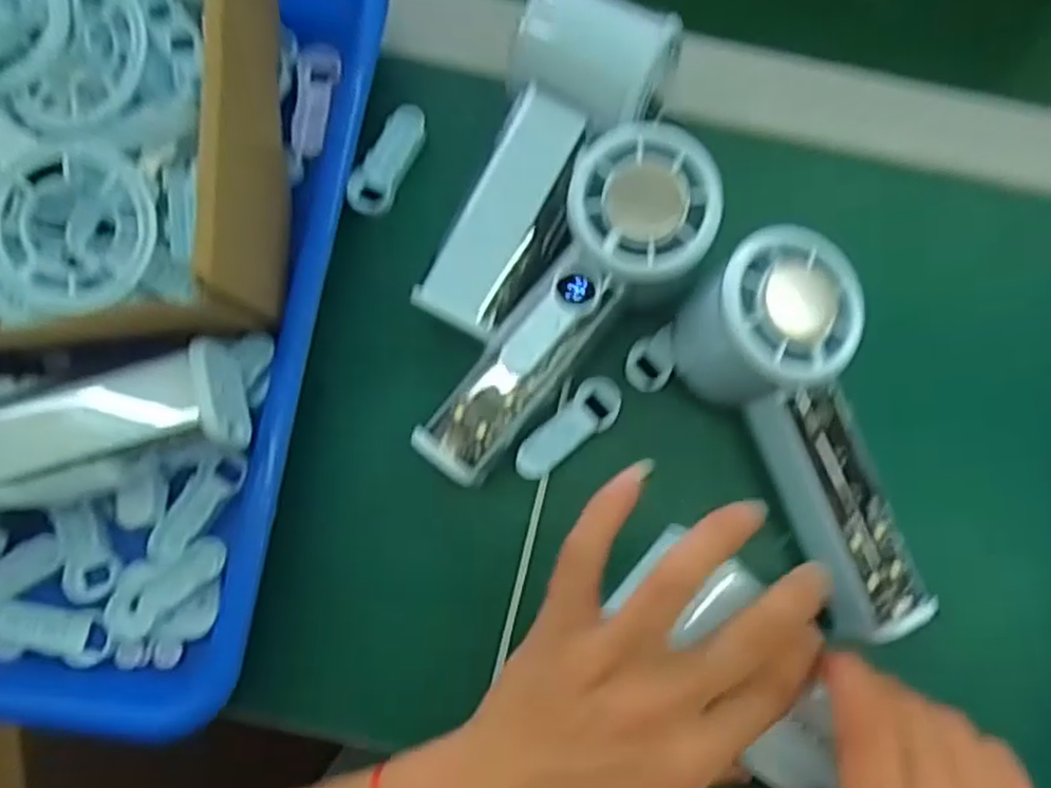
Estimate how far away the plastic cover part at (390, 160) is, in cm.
35.0
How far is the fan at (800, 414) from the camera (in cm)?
31.1
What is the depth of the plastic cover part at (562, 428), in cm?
33.7
